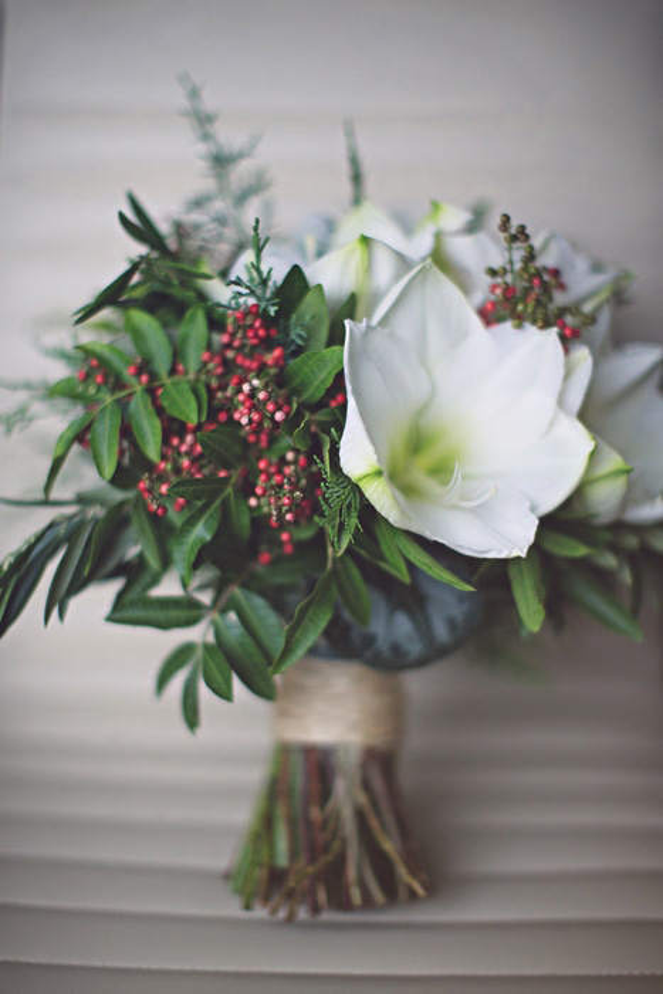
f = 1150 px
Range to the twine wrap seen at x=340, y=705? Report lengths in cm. 64.6 cm, roughly.
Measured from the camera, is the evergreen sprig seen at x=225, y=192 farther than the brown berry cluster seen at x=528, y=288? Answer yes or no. Yes.
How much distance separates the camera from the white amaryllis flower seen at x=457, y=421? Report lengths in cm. Its depth is about 57.1 cm.
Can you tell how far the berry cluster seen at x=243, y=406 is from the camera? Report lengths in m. It's 0.526 m away.
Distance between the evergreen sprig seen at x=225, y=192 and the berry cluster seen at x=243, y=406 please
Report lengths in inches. My estimate is 8.3 in.
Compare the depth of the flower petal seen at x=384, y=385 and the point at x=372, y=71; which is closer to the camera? The flower petal seen at x=384, y=385 is closer to the camera.
